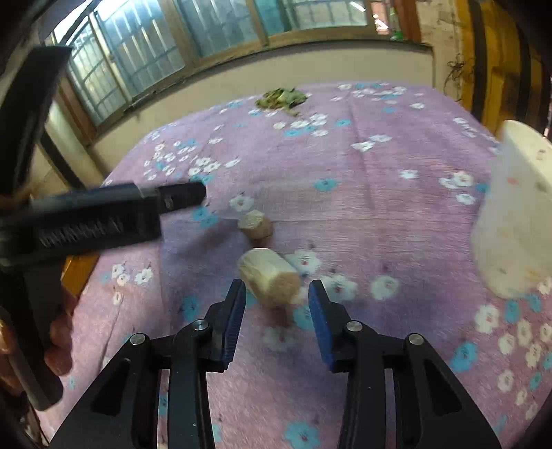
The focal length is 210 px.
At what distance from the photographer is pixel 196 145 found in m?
0.36

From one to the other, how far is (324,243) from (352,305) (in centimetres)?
5.4

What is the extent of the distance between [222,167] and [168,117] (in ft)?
4.15

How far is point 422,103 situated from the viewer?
27.4 cm

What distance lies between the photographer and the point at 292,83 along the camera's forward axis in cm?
92.6

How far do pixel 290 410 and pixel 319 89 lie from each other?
0.54 m

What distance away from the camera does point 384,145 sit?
220 millimetres

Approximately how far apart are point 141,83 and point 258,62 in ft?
3.39

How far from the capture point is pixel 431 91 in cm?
30.5

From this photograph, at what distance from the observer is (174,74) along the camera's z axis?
100.6 centimetres

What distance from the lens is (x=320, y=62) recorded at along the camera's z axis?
808 millimetres

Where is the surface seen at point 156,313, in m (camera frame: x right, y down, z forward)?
(-0.106, 0.075, 0.159)

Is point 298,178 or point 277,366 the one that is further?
point 298,178

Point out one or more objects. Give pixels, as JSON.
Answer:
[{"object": "white speckled cup", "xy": [511, 221]}]

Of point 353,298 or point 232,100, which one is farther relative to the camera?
point 232,100

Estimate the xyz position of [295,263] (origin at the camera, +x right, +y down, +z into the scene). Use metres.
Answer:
(0.016, 0.024, 0.159)

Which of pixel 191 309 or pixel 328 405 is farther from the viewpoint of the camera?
pixel 191 309

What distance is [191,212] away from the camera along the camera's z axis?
23.1 centimetres
